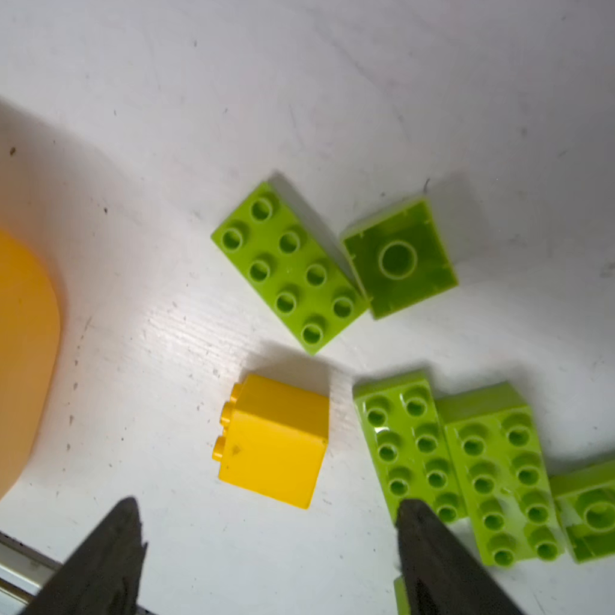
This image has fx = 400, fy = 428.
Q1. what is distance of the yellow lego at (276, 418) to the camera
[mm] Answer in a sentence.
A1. The range from the camera to the yellow lego at (276, 418) is 160 mm.

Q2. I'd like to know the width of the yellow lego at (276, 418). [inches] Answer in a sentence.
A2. The true width of the yellow lego at (276, 418) is 1.6 in.

